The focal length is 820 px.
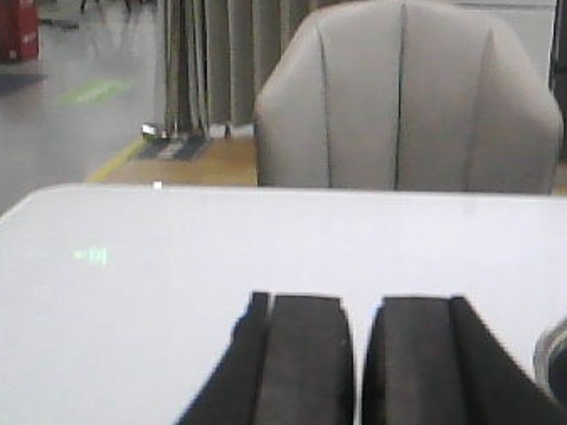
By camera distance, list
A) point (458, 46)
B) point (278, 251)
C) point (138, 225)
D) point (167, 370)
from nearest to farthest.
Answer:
point (167, 370)
point (278, 251)
point (138, 225)
point (458, 46)

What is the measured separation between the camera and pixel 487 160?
51.76 inches

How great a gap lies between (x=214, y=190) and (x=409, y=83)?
58.5cm

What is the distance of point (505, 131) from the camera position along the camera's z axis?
50.62 inches

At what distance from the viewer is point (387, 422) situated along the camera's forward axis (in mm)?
90

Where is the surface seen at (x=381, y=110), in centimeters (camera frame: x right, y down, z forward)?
(16.5, -17.3, 137.9)

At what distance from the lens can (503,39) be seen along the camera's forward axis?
4.327 ft

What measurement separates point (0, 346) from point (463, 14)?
39.61 inches

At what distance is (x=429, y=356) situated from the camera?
0.324ft

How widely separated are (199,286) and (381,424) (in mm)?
596

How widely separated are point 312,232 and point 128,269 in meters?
0.175

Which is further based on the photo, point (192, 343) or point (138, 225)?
point (138, 225)

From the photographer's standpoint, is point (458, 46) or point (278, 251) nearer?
point (278, 251)

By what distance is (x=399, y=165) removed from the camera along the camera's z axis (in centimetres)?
139.8

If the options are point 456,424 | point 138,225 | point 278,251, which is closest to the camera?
point 456,424

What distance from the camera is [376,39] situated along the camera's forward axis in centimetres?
137.1

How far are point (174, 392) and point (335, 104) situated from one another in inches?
35.08

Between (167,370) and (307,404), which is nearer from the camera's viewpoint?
(307,404)

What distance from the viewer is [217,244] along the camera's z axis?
0.764 m

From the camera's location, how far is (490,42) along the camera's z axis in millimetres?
1320

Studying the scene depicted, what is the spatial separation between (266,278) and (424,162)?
0.741m

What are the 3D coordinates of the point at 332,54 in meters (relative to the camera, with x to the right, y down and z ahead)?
(0.080, -0.262, 1.354)

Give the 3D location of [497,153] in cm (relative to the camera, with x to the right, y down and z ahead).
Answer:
(34.4, -9.4, 130.1)
